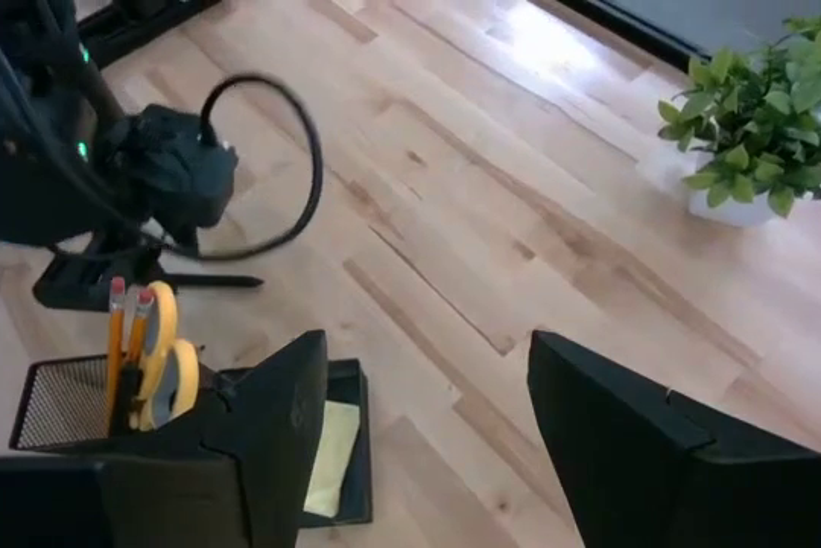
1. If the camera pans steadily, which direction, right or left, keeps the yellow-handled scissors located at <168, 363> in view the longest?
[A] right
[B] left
B
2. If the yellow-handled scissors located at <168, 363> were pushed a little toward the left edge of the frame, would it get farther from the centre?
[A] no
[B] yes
B
